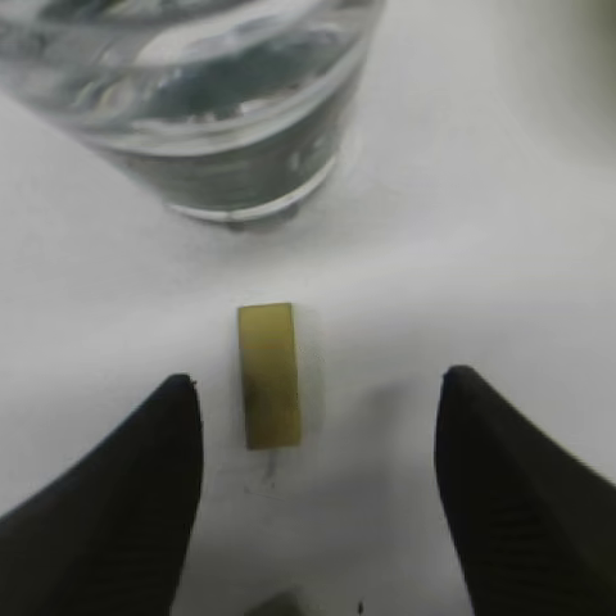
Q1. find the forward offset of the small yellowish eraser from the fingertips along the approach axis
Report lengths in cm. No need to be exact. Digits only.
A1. 2

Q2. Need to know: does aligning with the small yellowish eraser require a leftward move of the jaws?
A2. Yes

